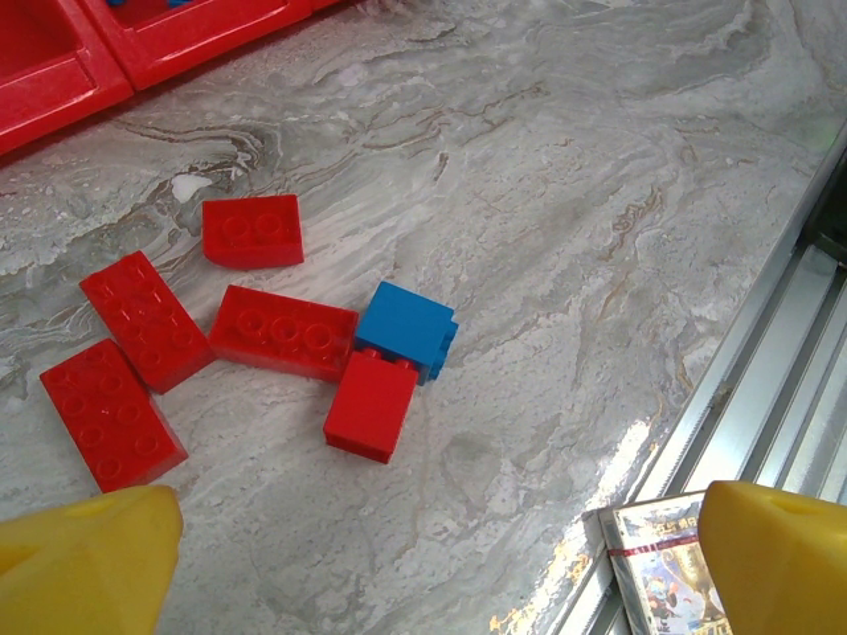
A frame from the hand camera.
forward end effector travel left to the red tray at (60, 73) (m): 0.221
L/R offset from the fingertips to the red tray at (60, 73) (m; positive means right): -0.194
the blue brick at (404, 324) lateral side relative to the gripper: left
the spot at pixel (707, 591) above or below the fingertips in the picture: below
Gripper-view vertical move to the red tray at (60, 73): up
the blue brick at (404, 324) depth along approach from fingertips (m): 0.149
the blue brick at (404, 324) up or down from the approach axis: down
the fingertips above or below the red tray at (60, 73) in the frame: below
